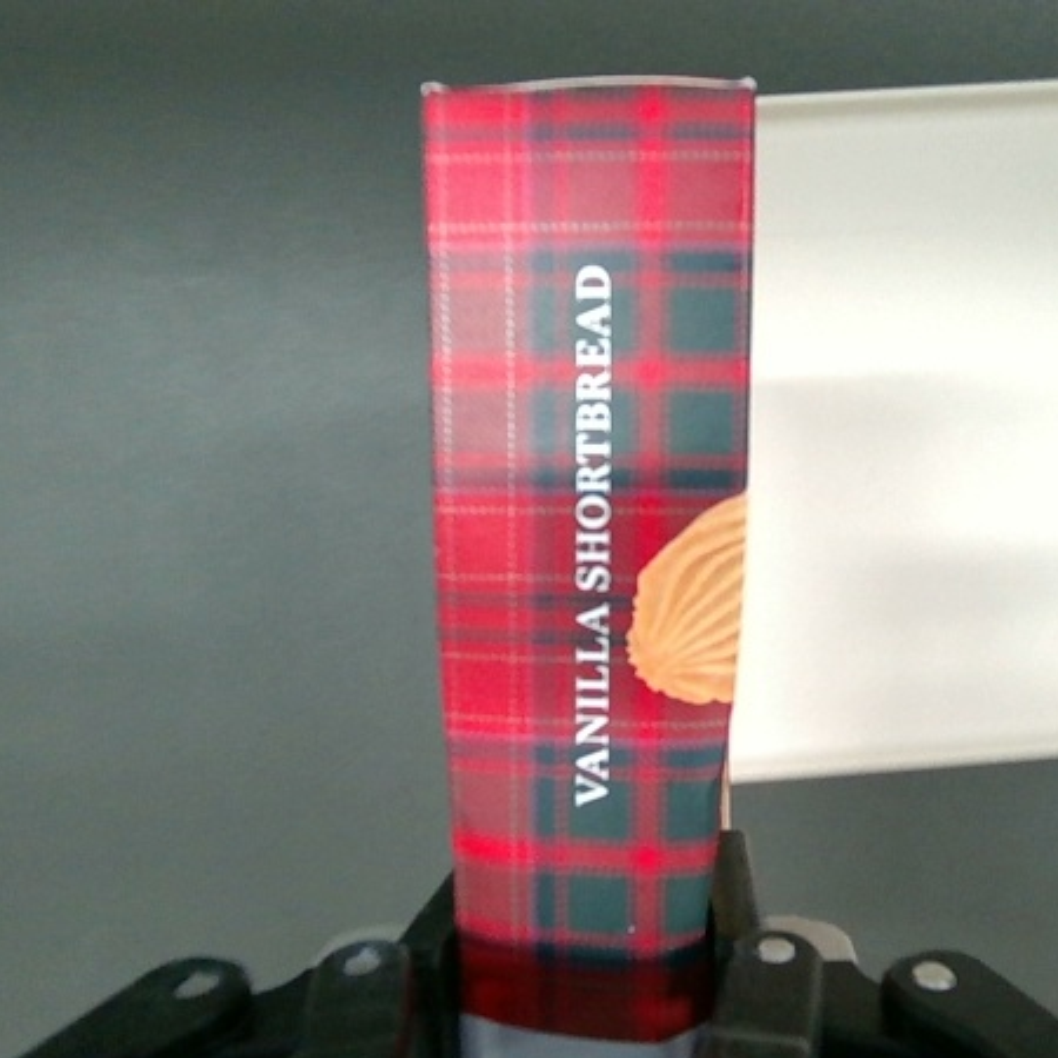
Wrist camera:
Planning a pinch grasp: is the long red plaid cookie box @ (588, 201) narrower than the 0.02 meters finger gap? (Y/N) N.
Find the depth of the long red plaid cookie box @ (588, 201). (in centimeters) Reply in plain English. In this image, the depth of the long red plaid cookie box @ (588, 201) is roughly 11 centimeters.
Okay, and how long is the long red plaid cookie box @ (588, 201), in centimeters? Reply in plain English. The longest measurement of the long red plaid cookie box @ (588, 201) is around 12 centimeters.
